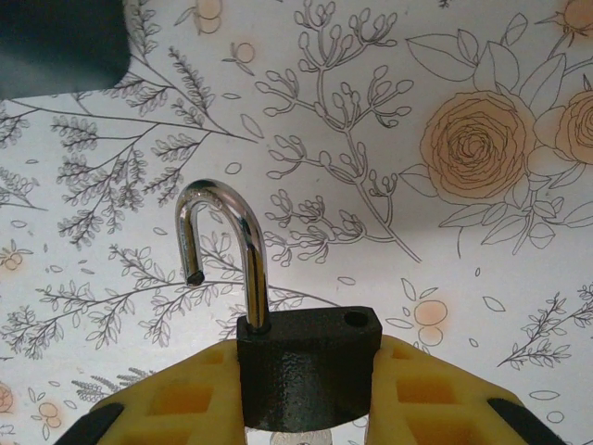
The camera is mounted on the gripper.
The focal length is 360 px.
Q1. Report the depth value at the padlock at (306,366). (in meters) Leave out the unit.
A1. 0.079

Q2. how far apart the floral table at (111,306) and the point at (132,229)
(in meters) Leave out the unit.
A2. 0.036

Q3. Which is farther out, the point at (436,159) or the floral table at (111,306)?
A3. floral table at (111,306)

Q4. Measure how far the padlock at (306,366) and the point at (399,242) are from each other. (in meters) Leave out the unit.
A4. 0.074

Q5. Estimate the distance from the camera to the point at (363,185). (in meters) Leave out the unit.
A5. 0.135

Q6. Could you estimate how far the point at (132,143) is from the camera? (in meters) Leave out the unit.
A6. 0.139

